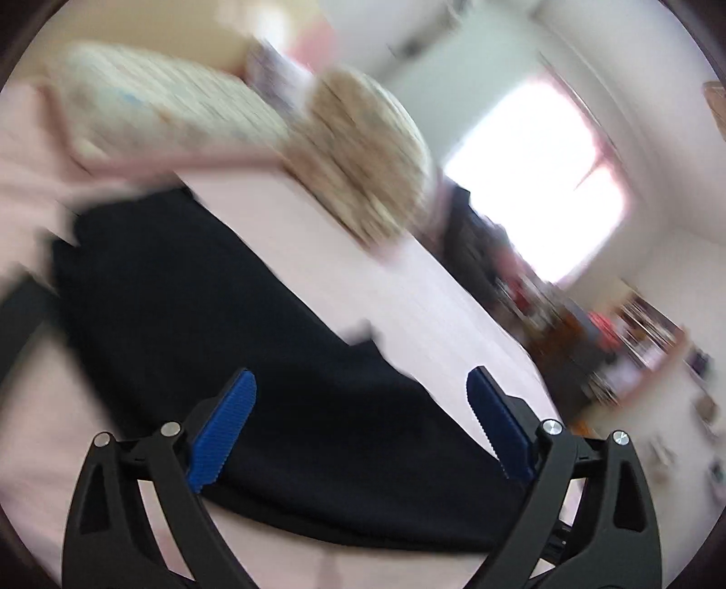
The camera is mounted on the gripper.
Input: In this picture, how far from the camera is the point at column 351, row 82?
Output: Approximately 58 centimeters.
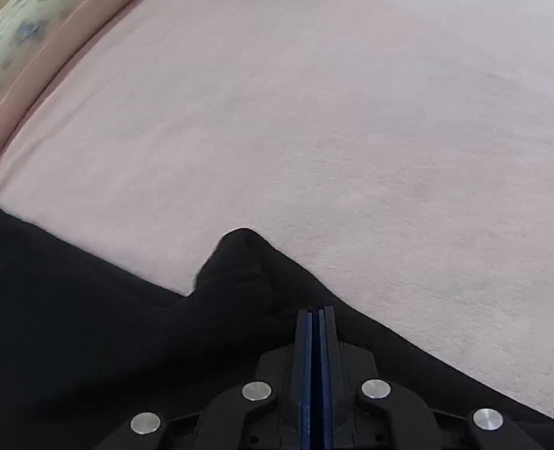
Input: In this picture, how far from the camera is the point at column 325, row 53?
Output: Approximately 22 centimeters.
